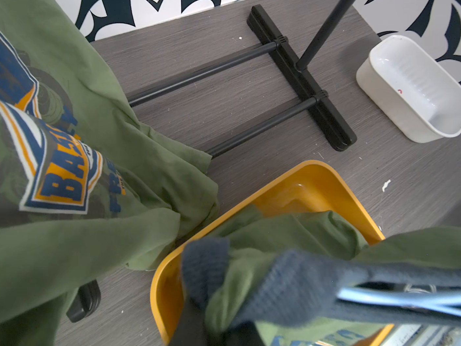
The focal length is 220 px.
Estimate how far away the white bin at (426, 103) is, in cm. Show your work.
Physical size ≈ 17.9 cm
Opposite edges: (389, 117), (441, 66)
Apparent size = √((441 − 389)² + (117 − 66)²) = 73 px
Distance from the camera = focal length × physical size ÷ apparent size = 220 × 17.9 ÷ 73 = 53.9 cm
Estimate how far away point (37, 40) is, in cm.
22.0
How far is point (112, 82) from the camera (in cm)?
31.8
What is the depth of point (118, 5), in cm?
46.8
